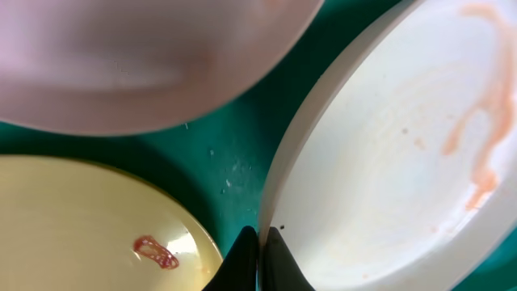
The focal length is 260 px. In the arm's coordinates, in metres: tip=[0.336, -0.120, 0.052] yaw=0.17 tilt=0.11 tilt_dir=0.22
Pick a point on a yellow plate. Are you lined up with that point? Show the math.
Yellow plate: pixel (79, 209)
Where the gripper would land: (247, 162)
Gap right in the picture ≈ -0.092 m
Gap up in the picture ≈ -0.020 m
Picture right, in the arm's axes = (cos(yaw), sin(yaw)) = (cos(0.17), sin(0.17)) = (0.986, 0.169)
Picture up, in the arm's axes = (-sin(yaw), cos(yaw)) = (-0.169, 0.986)
Move = gap right × picture right + gap up × picture up = -0.092 × (0.986, 0.169) + (-0.020) × (-0.169, 0.986) = (-0.087, -0.035) m
Target = tip + move = (0.336, -0.120) + (-0.087, -0.035) = (0.249, -0.155) m
Length of the move = √((-0.087)² + (-0.035)²) = 0.094 m
Lined up (within 0.02 m)? 0.094 ≥ 0.02, so no
